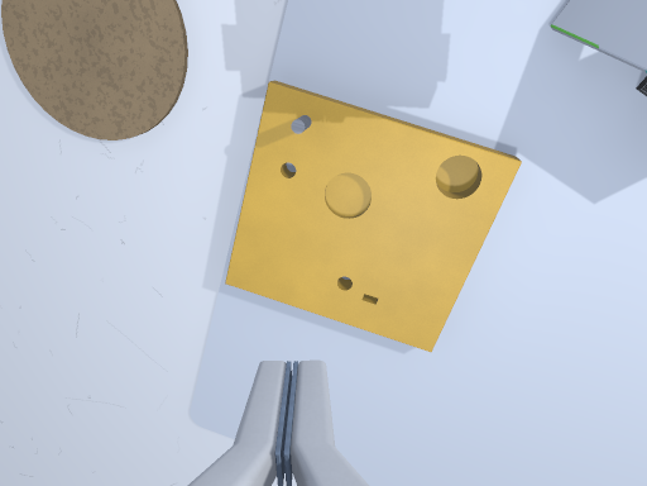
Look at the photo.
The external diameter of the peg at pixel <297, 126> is 0.7 cm.
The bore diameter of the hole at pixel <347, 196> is 2.5 cm.
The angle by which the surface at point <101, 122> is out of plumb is 90 deg.
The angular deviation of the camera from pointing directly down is 24 deg.
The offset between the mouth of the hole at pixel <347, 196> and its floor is 0.4 cm.
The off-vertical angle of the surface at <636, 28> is 44 deg.
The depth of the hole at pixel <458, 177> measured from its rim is 1.2 cm.
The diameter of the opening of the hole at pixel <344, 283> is 0.9 cm.
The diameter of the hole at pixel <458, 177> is 2.2 cm.
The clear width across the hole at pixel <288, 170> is 0.8 cm.
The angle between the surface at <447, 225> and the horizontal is 0 deg.
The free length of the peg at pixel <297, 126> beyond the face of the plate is 1.7 cm.
